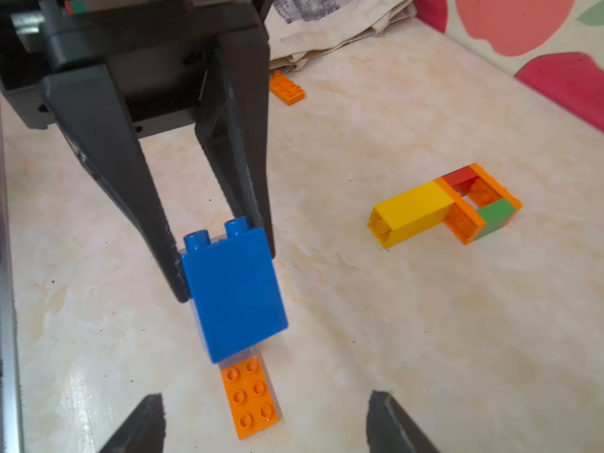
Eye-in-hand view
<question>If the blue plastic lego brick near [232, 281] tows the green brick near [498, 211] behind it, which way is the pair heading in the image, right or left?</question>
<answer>left</answer>
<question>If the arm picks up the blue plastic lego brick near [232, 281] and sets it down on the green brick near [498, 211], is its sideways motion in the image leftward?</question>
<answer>no</answer>
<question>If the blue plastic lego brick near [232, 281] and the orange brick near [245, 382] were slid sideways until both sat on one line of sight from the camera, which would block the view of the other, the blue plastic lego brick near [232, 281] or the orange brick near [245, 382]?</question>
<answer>the blue plastic lego brick</answer>
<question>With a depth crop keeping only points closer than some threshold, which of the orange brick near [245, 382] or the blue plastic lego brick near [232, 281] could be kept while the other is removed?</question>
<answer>the blue plastic lego brick</answer>
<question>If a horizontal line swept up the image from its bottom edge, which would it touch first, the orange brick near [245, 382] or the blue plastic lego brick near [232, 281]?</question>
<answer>the orange brick</answer>
